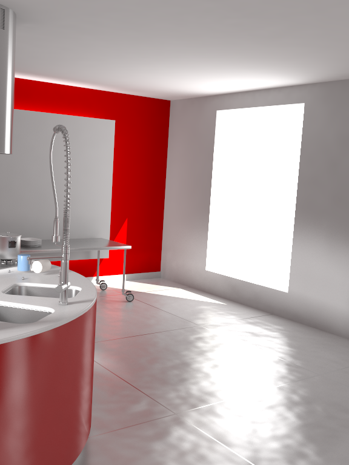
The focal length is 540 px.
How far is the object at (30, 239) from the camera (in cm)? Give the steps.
Opposite edges: (21, 238), (41, 240)
Real size ~ 22.8 cm
Size in the image = sqrt((41 - 21)**2 + (240 - 238)**2) = 20 px
Depth = focal length * real size / size in the image = 540 * 22.8 / 20 = 615.6 cm
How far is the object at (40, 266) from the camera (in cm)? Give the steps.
Opposite edges: (31, 267), (51, 265)
Real size ~ 13.0 cm
Size in the image = sqrt((51 - 31)**2 + (267 - 265)**2) = 20 px
Depth = focal length * real size / size in the image = 540 * 13.0 / 20 = 351.0 cm
